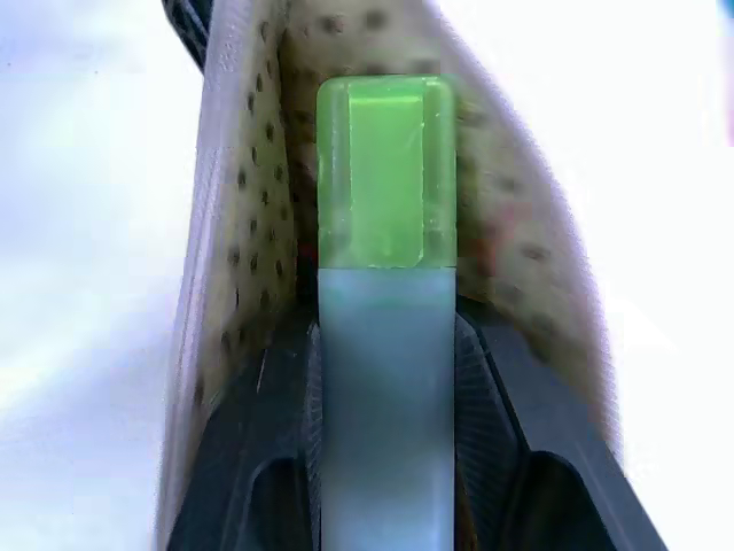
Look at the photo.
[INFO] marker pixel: (385, 218)
